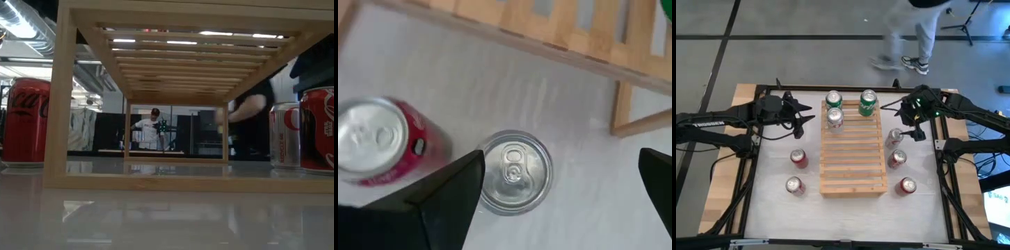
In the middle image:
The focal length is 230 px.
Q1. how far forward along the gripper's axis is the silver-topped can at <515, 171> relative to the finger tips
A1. Approximately 40mm.

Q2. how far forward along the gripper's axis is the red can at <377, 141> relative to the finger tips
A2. Approximately 34mm.

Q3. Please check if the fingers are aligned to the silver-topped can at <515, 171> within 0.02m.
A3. nope

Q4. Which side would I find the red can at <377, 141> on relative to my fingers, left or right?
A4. Left.

